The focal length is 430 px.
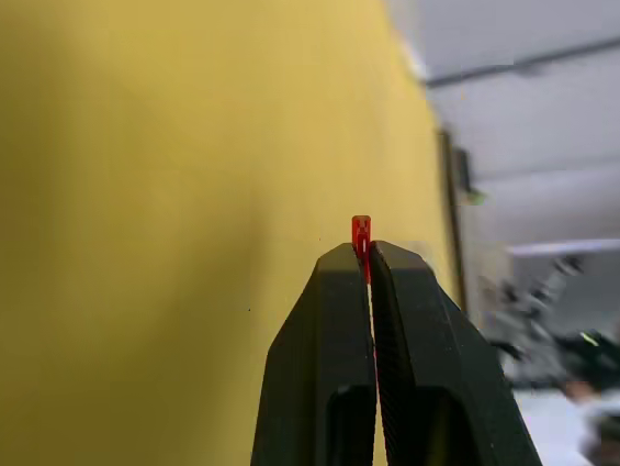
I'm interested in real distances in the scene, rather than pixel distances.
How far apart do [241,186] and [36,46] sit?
2.73 inches

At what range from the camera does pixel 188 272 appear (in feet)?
0.372

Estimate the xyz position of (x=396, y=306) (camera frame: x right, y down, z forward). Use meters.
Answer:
(0.014, 0.012, 0.069)

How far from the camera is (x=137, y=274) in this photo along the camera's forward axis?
9.9 cm

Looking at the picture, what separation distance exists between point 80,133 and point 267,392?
6.7cm

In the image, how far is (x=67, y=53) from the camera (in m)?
0.090

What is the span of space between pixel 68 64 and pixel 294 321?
0.072 metres

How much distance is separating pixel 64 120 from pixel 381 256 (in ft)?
0.229

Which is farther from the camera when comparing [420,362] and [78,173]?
[78,173]

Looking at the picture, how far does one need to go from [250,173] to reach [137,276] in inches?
2.40

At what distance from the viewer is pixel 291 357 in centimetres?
6.5

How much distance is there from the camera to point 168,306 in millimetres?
106

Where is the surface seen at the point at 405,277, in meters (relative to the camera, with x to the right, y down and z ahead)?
(0.016, 0.008, 0.074)

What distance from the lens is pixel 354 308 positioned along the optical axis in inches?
2.74

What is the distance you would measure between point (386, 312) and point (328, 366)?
0.055 feet

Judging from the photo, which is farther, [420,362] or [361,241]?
[361,241]

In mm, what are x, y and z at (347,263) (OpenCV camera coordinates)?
(7, 6, 83)

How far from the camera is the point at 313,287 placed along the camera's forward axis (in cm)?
7.7

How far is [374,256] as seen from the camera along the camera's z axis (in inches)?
3.57

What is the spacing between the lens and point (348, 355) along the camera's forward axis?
0.202ft
